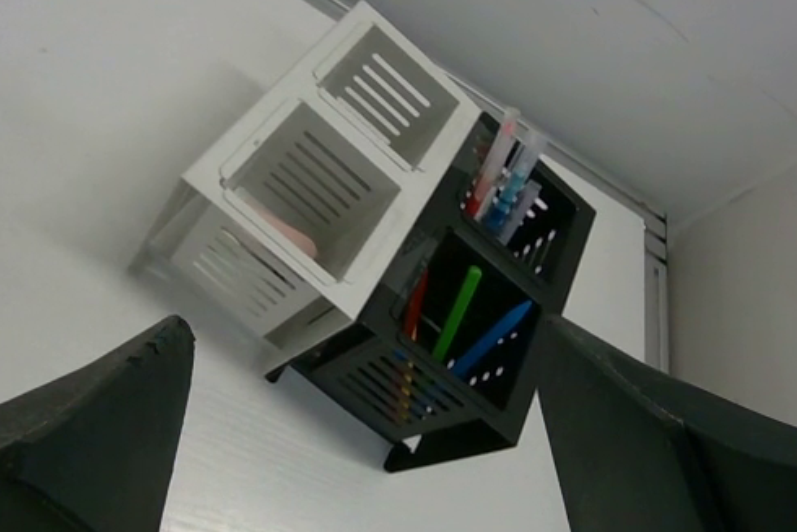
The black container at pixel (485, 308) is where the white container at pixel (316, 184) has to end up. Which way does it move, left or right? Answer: Right
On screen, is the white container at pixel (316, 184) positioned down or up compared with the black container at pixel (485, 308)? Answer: Up
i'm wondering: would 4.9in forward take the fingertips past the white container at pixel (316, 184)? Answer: No
